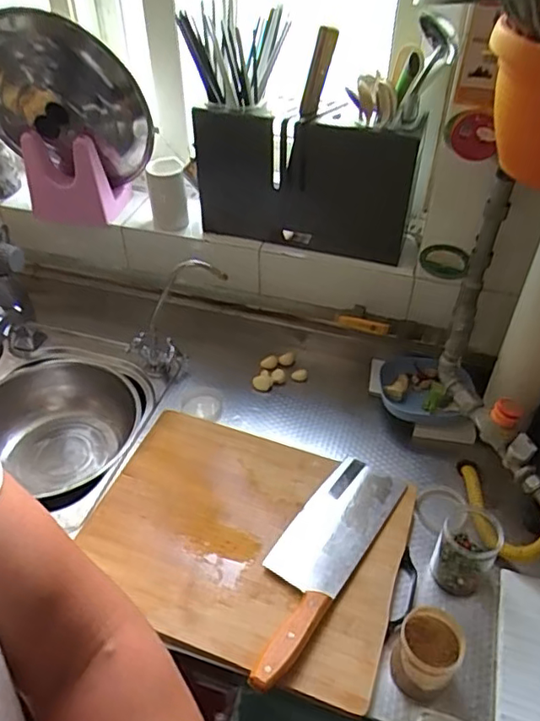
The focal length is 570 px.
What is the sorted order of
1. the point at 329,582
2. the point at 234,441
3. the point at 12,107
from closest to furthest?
1. the point at 329,582
2. the point at 234,441
3. the point at 12,107

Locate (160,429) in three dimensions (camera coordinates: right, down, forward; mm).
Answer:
(-163, 103, 846)

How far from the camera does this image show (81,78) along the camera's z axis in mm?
910

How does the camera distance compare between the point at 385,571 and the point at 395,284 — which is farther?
the point at 395,284

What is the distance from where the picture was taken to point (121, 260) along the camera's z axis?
1.037 m

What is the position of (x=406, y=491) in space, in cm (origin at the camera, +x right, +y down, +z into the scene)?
(18.1, 17.5, 75.5)

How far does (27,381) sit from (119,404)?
16.7cm

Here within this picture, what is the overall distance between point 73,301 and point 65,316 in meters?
0.047

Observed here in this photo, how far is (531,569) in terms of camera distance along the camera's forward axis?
71.4 centimetres

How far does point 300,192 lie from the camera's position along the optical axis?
3.018 ft

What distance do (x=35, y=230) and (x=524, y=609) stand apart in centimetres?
99.1

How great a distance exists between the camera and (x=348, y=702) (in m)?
0.582

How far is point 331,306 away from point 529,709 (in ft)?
2.004

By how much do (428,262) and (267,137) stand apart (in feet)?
1.014

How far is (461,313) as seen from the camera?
793mm

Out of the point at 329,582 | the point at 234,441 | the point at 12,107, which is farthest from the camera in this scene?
the point at 12,107

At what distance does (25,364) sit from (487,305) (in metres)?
0.796

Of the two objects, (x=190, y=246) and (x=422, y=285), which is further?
(x=190, y=246)

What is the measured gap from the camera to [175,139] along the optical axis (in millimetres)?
1031

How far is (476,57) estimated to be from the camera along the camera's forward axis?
0.668 m

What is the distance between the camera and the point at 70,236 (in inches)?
41.03

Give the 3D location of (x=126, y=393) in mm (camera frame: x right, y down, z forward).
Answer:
(-251, 58, 991)

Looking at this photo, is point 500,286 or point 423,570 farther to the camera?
point 500,286
